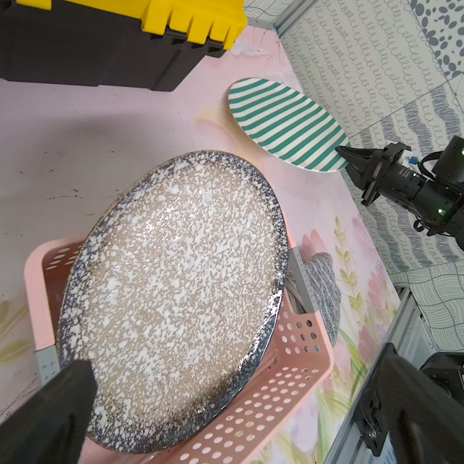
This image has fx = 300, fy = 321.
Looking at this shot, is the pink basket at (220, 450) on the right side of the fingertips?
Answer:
No
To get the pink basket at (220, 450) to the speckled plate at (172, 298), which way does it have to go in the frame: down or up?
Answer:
up
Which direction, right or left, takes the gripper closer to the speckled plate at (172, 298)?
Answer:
left
